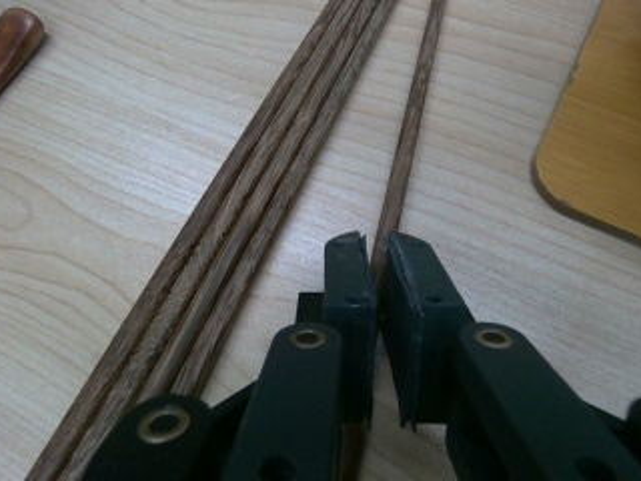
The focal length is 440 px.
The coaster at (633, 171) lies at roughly 116 mm from the camera.
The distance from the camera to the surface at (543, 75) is 133 mm.
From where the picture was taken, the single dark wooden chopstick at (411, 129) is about 128 mm away.
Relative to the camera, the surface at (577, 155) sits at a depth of 119 mm.
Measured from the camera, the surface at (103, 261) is 124 mm away.
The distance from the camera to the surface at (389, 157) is 127 mm.
